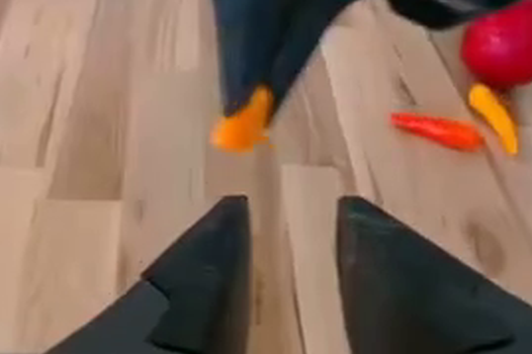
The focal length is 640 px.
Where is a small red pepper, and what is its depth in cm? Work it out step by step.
Pixel: (455, 133)
Edge pixels: (393, 124), (482, 139)
Size in the image = sqrt((482 - 393)^2 + (139 - 124)^2) = 90 px
Real size ≈ 5.6 cm
Depth = focal length * real size / size in the image = 640 * 5.6 / 90 = 39.8 cm
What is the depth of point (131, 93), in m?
0.402
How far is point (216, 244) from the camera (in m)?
0.084
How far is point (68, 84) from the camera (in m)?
0.402
